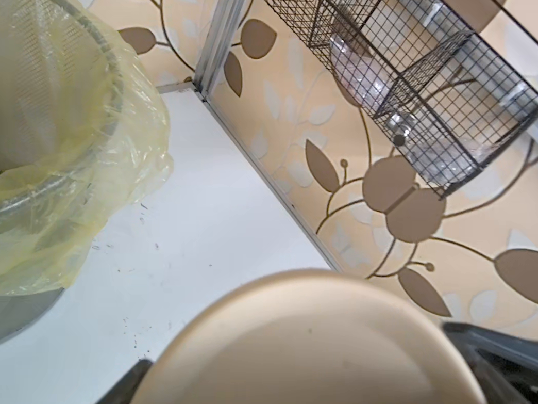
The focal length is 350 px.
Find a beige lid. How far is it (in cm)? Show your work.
Position in the image: (310, 388)
Edges: (143, 381), (475, 381)
Size in pixels = 475 − 143 = 332 px
Real size ≈ 7.3 cm
Depth = focal length × real size ÷ size in pixels = 350 × 7.3 ÷ 332 = 7.7 cm
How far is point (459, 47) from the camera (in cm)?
43.6
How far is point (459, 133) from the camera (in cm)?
47.1
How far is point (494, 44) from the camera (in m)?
0.432
